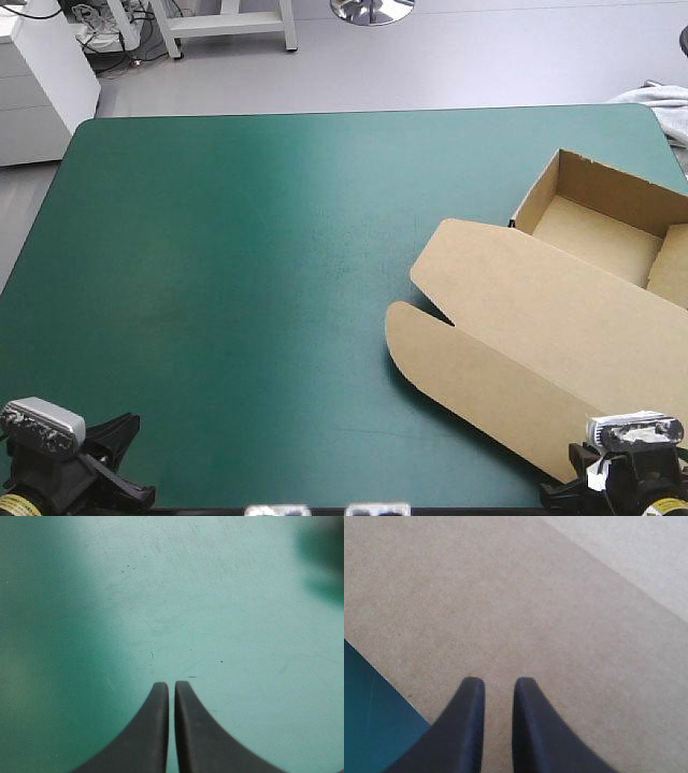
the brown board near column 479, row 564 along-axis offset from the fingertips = 2.0 inches
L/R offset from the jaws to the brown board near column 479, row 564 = Left by 0.3 inches
